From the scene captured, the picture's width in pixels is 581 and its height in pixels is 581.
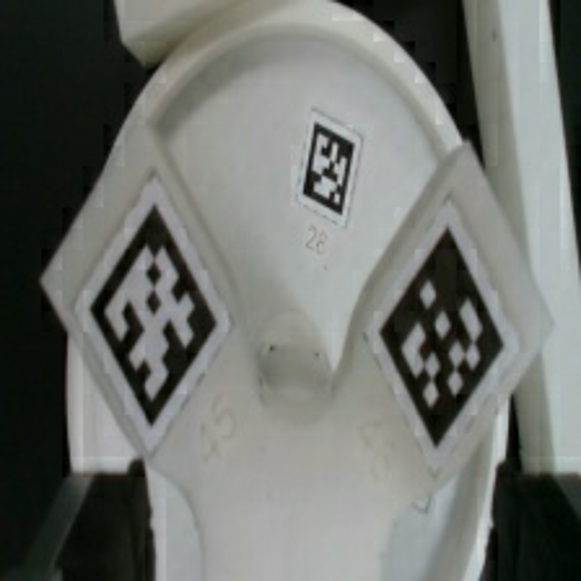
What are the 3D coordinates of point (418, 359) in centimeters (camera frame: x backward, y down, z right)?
(-8.9, 0.9, 2.7)

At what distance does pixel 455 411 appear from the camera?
9.1 cm

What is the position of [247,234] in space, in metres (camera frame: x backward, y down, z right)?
(-0.199, -0.014, -0.023)

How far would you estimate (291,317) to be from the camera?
201 millimetres

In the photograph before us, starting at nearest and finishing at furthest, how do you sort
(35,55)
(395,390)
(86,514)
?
(86,514) < (395,390) < (35,55)

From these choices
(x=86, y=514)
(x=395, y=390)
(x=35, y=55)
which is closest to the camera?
(x=86, y=514)

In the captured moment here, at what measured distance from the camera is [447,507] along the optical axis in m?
0.207

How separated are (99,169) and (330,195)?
11.1cm

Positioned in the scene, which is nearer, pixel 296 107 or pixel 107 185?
pixel 107 185

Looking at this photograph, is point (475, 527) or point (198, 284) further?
point (475, 527)

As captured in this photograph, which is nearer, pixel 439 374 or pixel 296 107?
pixel 439 374

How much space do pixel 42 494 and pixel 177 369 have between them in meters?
0.160

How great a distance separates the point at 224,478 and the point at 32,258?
15.9 cm

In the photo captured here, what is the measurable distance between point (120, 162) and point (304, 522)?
59 mm

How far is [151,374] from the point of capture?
0.291 feet

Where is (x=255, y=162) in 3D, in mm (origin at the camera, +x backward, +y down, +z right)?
(-197, -34, -19)

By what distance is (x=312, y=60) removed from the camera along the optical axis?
194 millimetres

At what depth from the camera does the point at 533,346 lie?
9.0 centimetres

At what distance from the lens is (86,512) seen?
2.70 inches

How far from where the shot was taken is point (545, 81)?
171mm

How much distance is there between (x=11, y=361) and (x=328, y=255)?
158mm

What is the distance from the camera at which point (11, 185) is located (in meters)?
0.197

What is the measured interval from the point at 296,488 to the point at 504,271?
0.173ft
